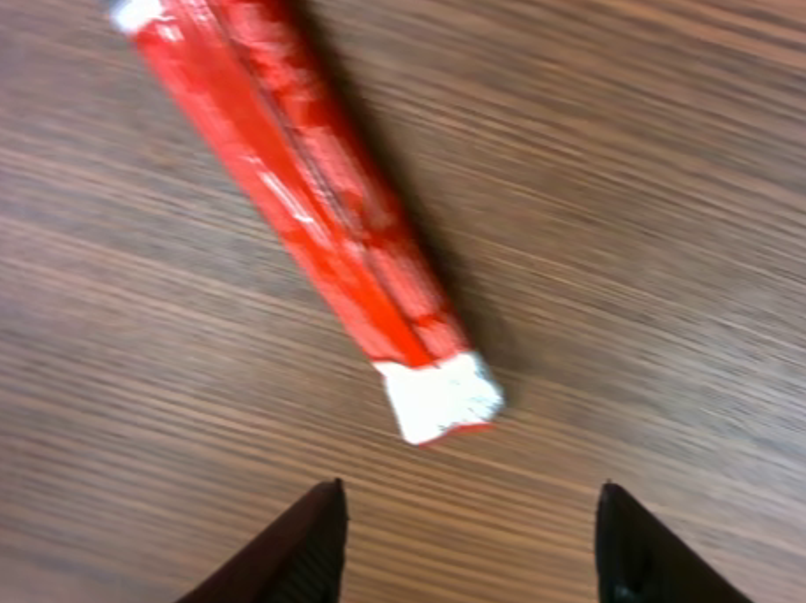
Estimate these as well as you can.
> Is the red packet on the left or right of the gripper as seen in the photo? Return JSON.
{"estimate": "left"}
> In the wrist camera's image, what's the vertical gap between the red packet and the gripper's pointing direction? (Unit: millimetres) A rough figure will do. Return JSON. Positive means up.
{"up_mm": 72}
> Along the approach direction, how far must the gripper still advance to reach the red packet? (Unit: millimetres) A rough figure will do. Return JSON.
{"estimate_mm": 33}
